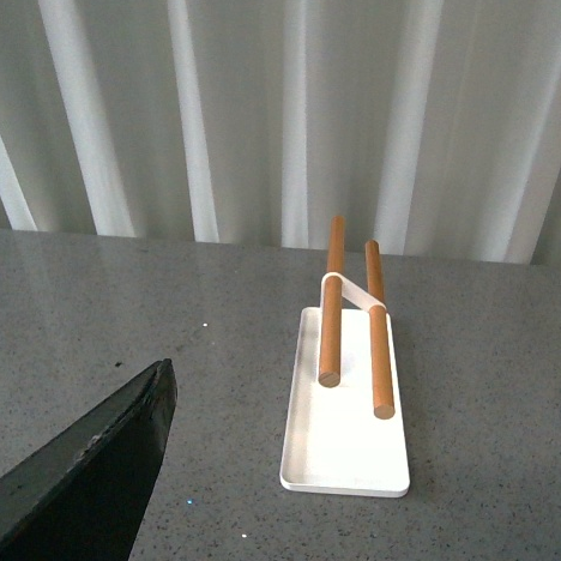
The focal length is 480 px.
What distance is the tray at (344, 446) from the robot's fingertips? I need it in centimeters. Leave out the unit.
34.7
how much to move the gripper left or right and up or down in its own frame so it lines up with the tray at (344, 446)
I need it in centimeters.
right: 1.2; down: 27.0
